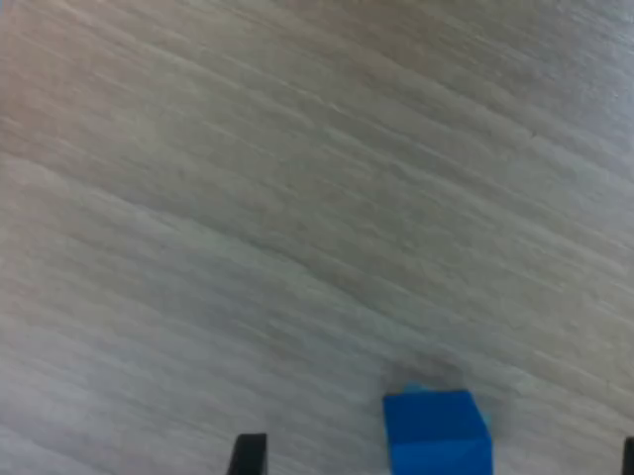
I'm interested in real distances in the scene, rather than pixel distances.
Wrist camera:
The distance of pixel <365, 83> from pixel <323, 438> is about 104 mm.
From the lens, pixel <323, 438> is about 182 mm away.
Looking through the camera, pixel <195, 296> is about 172 mm away.
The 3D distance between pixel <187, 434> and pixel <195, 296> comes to 44 mm.
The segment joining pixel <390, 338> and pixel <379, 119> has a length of 62 mm.
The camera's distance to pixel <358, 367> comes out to 176 mm.
